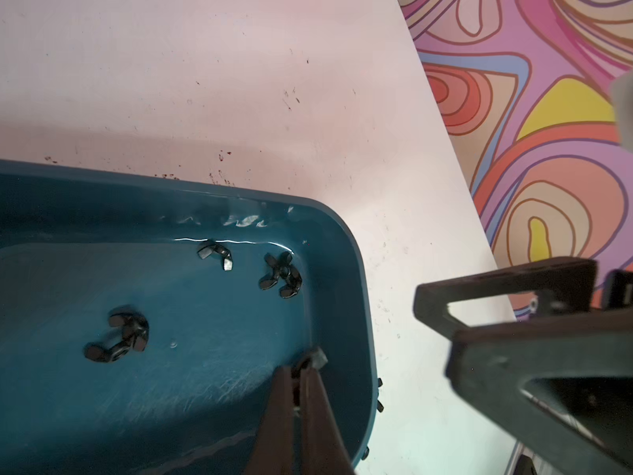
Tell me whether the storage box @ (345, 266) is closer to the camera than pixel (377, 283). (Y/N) Y
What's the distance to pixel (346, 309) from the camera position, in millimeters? about 208 millimeters
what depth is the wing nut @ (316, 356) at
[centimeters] about 22.3 centimeters
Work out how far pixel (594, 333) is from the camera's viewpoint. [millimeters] about 69 millimeters
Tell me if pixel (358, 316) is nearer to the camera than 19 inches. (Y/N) Y
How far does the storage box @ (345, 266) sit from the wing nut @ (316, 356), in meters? about 0.076 meters
